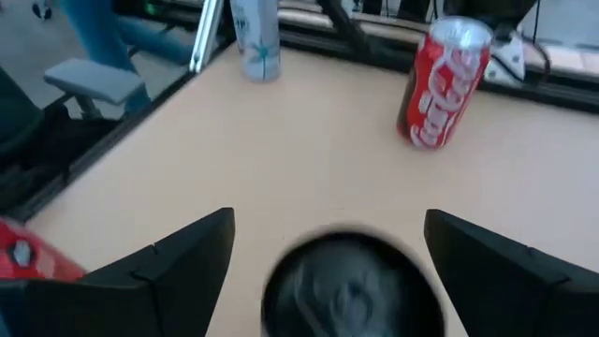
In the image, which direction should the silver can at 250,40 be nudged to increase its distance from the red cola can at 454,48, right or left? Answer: left
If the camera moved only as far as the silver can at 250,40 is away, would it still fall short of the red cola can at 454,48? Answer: no
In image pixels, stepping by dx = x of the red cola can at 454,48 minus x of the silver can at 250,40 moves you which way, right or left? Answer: right
